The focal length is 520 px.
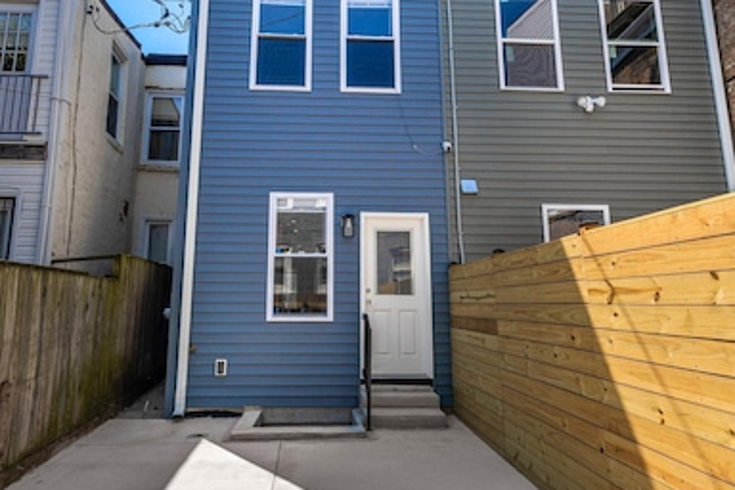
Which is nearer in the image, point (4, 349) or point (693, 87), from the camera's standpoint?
point (4, 349)

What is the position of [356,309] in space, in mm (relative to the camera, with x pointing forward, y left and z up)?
(6087, 140, -719)

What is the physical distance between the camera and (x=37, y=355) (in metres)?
4.13

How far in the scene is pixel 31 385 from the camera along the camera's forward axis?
4.04m

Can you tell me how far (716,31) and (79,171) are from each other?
8.90 metres

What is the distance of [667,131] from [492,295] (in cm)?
385

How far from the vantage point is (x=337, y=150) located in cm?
626

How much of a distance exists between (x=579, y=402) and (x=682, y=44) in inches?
232

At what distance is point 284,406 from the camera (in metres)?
5.88

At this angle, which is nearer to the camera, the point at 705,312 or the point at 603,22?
the point at 705,312

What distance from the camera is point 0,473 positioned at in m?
3.62

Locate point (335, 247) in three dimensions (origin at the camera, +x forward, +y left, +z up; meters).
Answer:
(6.13, 0.39, -0.01)

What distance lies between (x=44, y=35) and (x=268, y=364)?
537 centimetres

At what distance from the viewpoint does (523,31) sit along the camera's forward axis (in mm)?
6799

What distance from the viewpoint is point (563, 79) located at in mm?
6670

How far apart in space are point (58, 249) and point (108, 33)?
3.64 meters

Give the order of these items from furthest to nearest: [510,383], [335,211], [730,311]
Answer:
[335,211] → [510,383] → [730,311]

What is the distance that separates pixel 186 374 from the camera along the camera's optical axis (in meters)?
5.81

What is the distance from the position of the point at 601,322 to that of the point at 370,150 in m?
3.86

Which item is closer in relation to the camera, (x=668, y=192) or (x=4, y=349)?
(x=4, y=349)

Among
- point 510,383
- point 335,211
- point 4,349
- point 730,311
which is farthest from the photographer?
point 335,211

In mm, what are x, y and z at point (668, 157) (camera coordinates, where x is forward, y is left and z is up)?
(6701, -3794, 1135)

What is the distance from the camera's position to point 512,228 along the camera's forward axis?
6407 millimetres
